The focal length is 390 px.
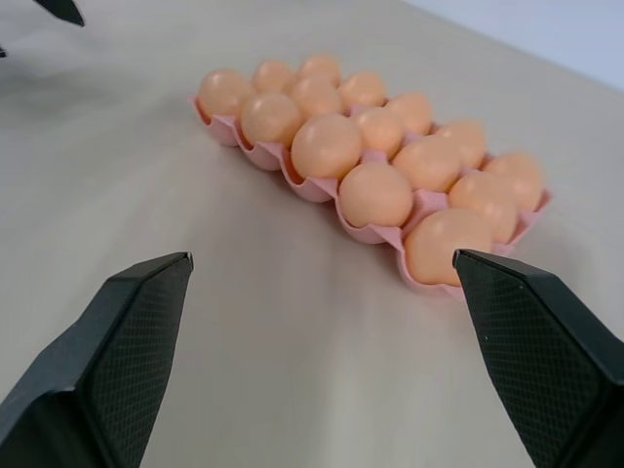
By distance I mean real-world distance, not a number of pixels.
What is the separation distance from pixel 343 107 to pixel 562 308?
233mm

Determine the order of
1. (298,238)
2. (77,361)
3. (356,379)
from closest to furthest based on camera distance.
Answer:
(77,361), (356,379), (298,238)

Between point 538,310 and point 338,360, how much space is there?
0.385ft

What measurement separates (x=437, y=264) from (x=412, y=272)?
0.01 meters

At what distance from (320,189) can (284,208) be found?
0.03 meters

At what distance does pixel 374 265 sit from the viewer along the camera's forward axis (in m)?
0.22

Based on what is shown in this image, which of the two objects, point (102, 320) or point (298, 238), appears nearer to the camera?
point (102, 320)

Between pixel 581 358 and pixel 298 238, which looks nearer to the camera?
pixel 581 358

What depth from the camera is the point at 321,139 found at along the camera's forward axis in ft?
0.72

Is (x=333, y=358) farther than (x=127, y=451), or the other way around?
(x=333, y=358)

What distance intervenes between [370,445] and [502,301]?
97mm

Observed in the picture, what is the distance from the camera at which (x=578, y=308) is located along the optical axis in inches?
2.64

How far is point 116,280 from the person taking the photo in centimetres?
7.4

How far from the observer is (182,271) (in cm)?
9.8

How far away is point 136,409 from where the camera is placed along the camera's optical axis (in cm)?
6.8

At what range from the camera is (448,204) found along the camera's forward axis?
0.21m

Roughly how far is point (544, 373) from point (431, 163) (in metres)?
0.17

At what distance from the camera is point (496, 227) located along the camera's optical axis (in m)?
0.19

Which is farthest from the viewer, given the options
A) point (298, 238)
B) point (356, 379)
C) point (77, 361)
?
point (298, 238)

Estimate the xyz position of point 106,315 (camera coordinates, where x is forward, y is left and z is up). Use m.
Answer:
(0.065, 0.034, -0.014)

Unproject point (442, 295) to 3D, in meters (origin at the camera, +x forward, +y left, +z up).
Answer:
(0.207, -0.073, -0.034)

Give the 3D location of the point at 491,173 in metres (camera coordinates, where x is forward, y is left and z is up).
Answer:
(0.234, -0.113, 0.037)

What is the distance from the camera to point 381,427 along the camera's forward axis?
153 mm
